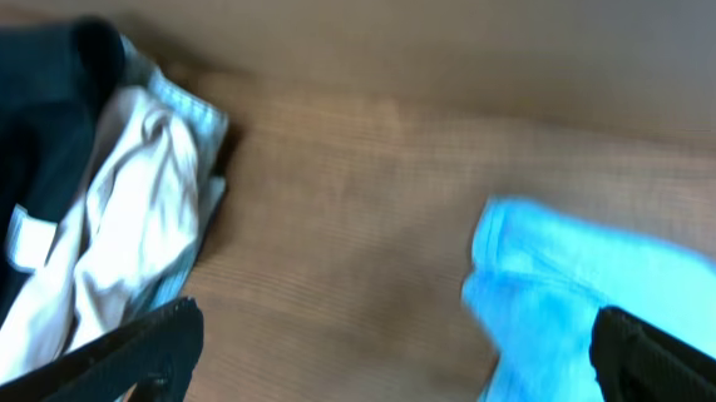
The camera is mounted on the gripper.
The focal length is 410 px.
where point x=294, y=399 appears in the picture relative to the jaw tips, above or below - Below.
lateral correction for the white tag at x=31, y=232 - Left.
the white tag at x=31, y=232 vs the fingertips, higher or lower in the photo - Higher.
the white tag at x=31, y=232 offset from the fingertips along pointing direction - 11.4 centimetres.
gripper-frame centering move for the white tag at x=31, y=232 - Left 20.1 centimetres and down 5.2 centimetres.
